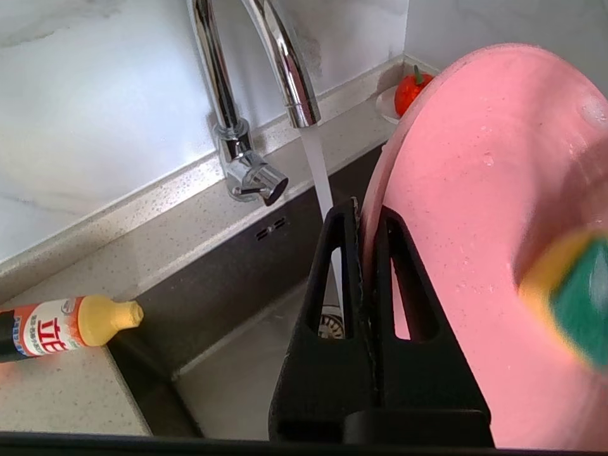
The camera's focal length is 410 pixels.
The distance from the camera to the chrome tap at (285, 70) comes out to 10.8 inches.
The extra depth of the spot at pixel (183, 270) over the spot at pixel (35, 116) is 3.9 inches.
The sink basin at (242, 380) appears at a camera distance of 24.0 inches.
